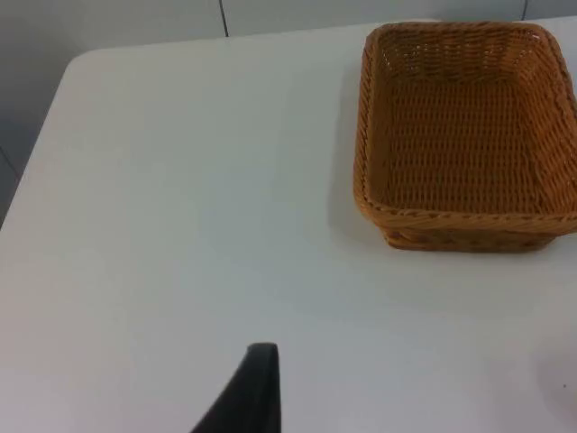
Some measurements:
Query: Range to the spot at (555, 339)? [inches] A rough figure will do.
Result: About 17 inches.
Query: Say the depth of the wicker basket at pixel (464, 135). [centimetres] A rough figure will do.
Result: About 59 centimetres.
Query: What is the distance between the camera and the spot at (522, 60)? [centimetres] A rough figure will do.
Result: About 63 centimetres.
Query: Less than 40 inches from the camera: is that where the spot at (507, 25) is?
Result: Yes.
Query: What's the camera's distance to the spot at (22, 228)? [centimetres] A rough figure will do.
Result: About 56 centimetres.
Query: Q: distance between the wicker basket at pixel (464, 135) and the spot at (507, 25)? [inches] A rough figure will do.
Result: About 6 inches.
